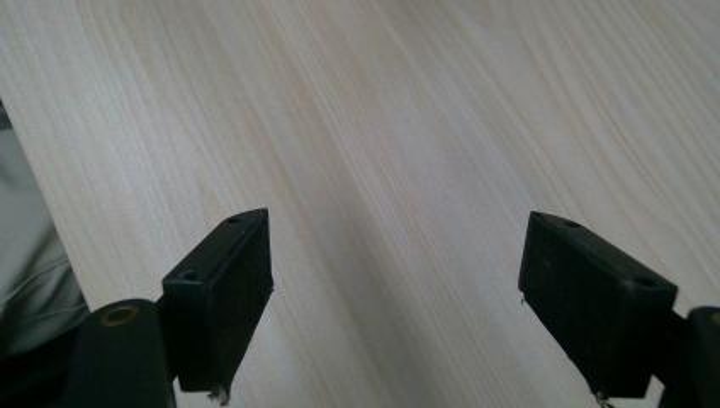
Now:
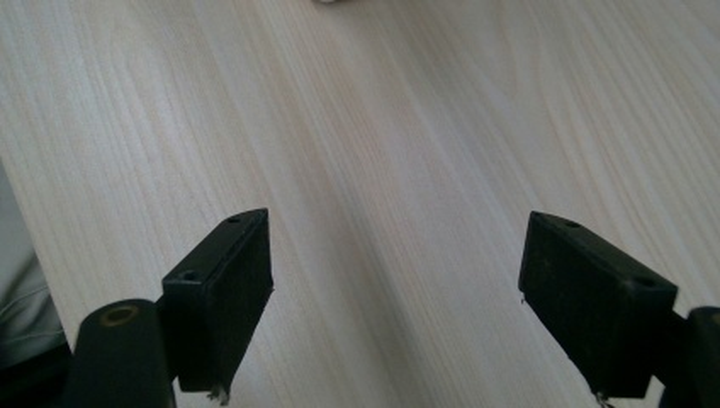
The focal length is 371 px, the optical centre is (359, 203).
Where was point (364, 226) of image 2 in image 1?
[358, 155]
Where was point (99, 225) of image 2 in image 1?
[109, 172]
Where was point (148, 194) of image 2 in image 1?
[153, 141]
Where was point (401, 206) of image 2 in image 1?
[392, 134]
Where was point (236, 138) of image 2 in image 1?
[232, 84]
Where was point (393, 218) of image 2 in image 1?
[385, 146]
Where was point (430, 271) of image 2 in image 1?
[425, 192]
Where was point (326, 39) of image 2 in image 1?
out of view
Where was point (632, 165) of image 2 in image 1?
[612, 81]
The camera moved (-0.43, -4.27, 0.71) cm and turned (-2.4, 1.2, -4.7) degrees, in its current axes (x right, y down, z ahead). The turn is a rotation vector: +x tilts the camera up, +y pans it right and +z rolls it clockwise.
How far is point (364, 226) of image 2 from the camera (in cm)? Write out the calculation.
Same point in image 1: (358, 155)
Lens distortion: small
Corrected for the turn = (358, 155) rotated by (2.4, -1.2, 4.7) degrees = (355, 139)
Disparity in y = 139 − 226 = -87 px
Pixels from centre = 139 − 203 = -64 px
Depth = (focal length × move down − pixels from centre × move ahead) ÷ disparity = (371 × (-4.27) − (-64) × 0.71) ÷ (-87) = (-1584.17 − (-45.44)) ÷ (-87) = -1538.73 ÷ (-87) = 17.7 cm
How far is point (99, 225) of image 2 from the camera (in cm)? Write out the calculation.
Same point in image 1: (109, 172)
Lens distortion: small
Corrected for the turn = (109, 172) rotated by (2.4, -1.2, 4.7) degrees = (100, 135)
Disparity in y = 135 − 225 = -90 px
Pixels from centre = 135 − 203 = -68 px
Depth = (focal length × move down − pixels from centre × move ahead) ÷ disparity = (371 × (-4.27) − (-68) × 0.71) ÷ (-90) = (-1584.17 − (-48.28)) ÷ (-90) = -1535.89 ÷ (-90) = 17.1 cm
